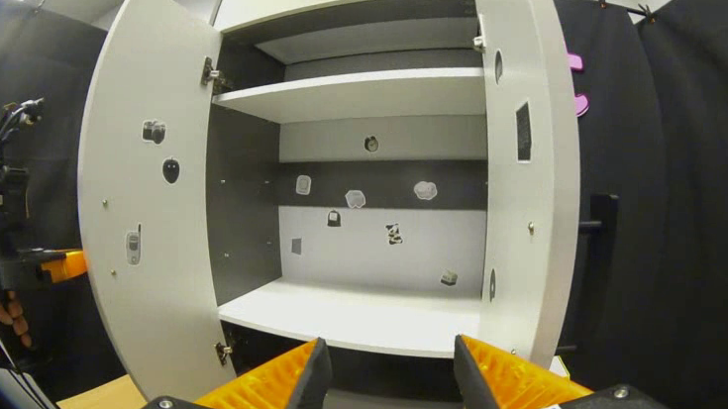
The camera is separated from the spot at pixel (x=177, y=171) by forty-three centimetres.
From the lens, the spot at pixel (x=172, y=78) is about thirty-eight centimetres away.
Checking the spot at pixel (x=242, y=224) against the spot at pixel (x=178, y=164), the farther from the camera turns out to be the spot at pixel (x=242, y=224).
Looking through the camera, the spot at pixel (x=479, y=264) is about sixty-three centimetres away.
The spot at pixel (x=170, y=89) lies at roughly thirty-nine centimetres from the camera.
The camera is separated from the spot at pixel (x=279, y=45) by fifty-six centimetres.
